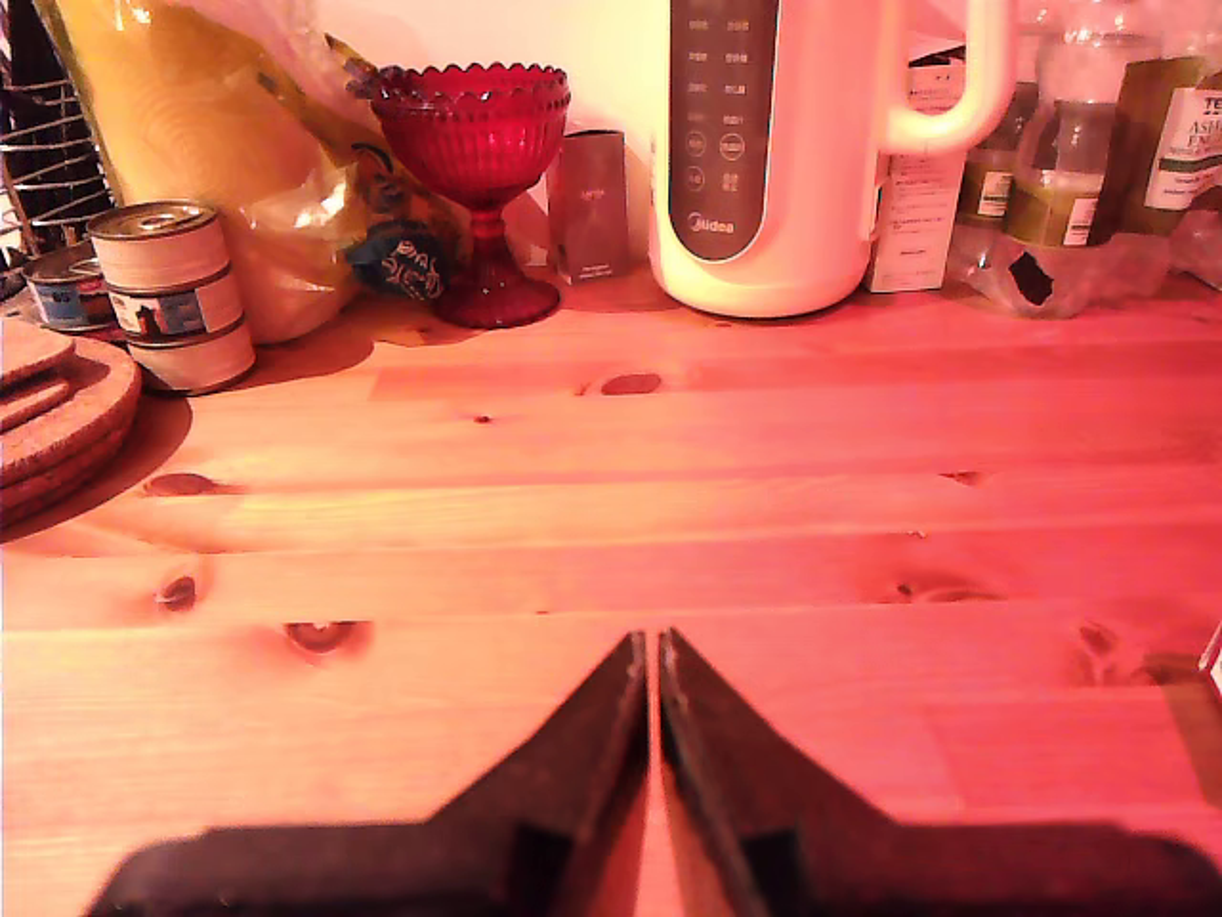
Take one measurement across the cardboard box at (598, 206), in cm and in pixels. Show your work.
True size ≈ 5.9 cm
Edge pixels: (549, 208), (626, 205)
Size in the image = sqrt((626 - 549)^2 + (208 - 205)^2) = 77 px
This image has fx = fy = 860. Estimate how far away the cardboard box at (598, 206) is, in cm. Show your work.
Distance = focal length * true size / size in the image = 860 * 5.9 / 77 = 65.9 cm
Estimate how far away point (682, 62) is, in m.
0.517
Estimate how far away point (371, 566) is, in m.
0.377
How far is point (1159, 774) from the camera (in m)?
0.272
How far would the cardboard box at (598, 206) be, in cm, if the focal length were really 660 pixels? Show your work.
Distance = focal length * true size / size in the image = 660 * 5.9 / 77 = 50.6 cm
